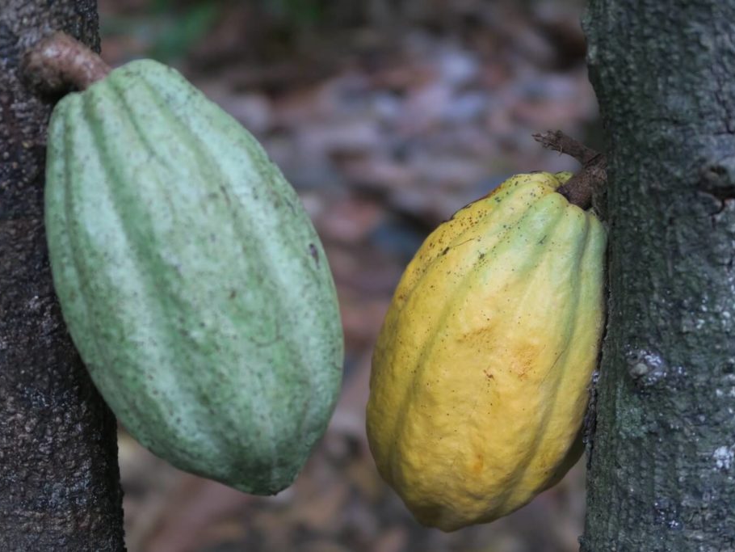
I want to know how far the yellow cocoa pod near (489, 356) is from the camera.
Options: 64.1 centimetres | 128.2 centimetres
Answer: 64.1 centimetres
